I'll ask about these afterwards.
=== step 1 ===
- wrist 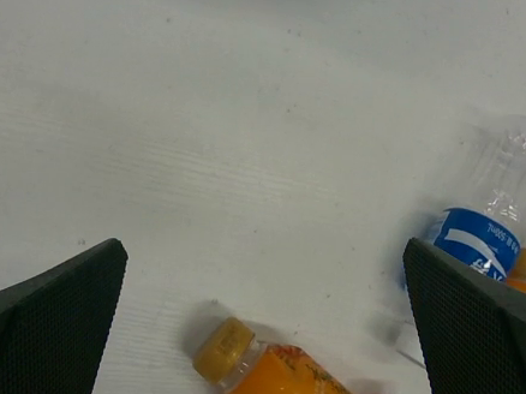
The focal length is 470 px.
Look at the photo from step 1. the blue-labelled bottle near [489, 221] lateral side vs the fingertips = right
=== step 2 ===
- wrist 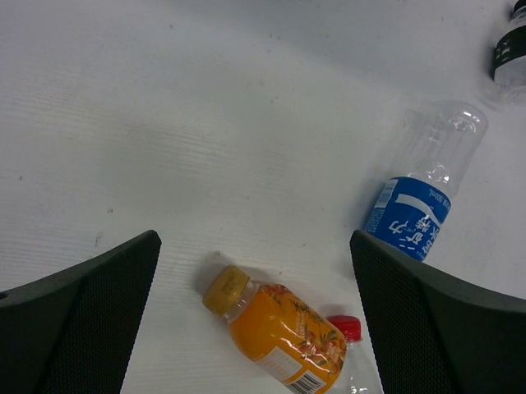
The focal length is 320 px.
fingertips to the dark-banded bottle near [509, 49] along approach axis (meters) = 0.300
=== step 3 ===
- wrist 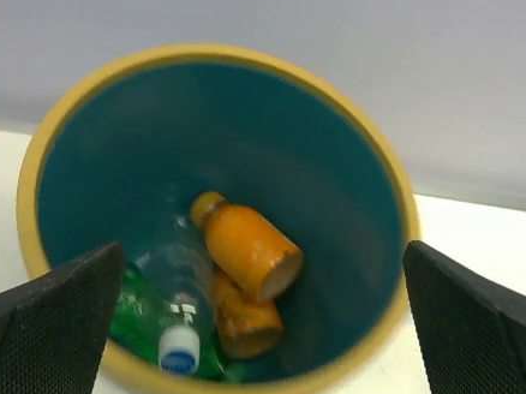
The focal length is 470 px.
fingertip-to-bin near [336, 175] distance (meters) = 0.232
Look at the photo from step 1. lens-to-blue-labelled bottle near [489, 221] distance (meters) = 0.332
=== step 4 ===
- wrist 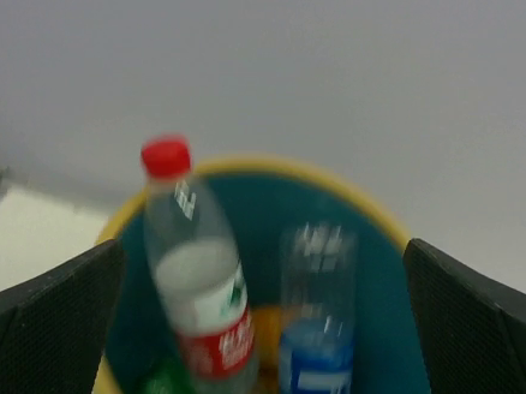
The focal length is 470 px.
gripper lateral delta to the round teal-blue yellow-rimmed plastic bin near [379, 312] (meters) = right 0.088
